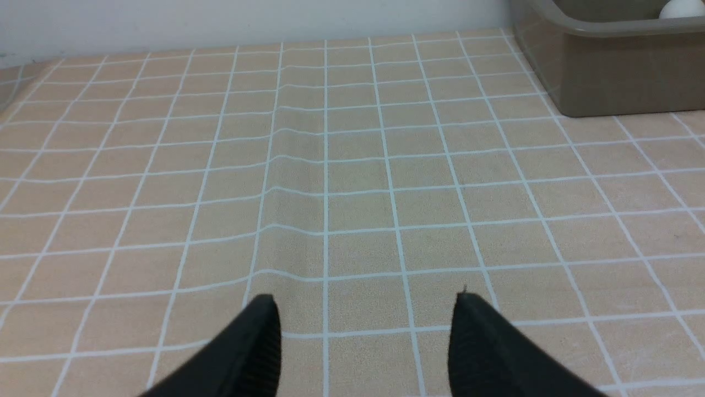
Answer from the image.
| the point at x=608, y=65 z distance from camera | 14.6 inches |
| depth margin the point at x=314, y=54 over the point at x=583, y=283 | 9.0 inches |
| viewer distance to the point at x=128, y=86 | 19.2 inches |
| the point at x=312, y=337 depth value | 10.7 inches |
